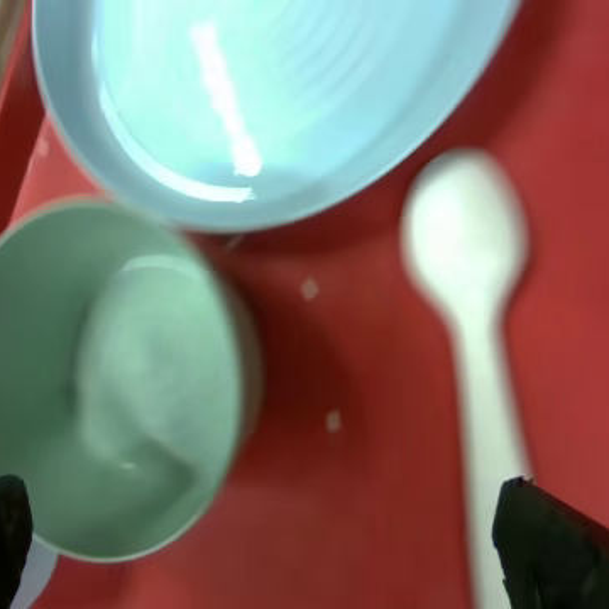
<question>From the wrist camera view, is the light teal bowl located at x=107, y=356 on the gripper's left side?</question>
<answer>yes</answer>
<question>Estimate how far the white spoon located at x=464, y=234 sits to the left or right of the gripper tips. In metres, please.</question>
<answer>right by 0.063 m</answer>
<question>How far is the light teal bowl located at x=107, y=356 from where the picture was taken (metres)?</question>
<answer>0.232 m</answer>
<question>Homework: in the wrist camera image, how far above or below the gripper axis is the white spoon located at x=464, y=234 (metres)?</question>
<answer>up by 0.020 m</answer>
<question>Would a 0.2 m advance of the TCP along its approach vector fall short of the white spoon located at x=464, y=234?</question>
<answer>no</answer>
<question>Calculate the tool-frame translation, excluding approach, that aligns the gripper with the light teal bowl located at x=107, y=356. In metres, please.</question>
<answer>left by 0.066 m / down by 0.045 m</answer>
